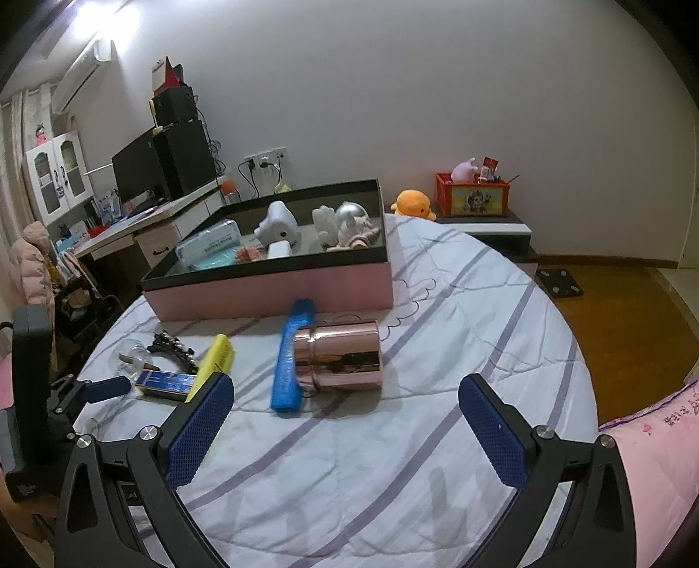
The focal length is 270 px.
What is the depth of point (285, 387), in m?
0.173
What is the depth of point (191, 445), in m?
0.069
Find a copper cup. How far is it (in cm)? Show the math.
Location: (338, 355)
Edge pixels: (295, 361), (380, 354)
Size in pixels = sqrt((380 - 295)^2 + (361 - 354)^2) = 85 px
Real size: about 5.0 cm
Distance = focal length * real size / size in pixels = 270 * 5.0 / 85 = 15.9 cm
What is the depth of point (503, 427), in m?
0.070
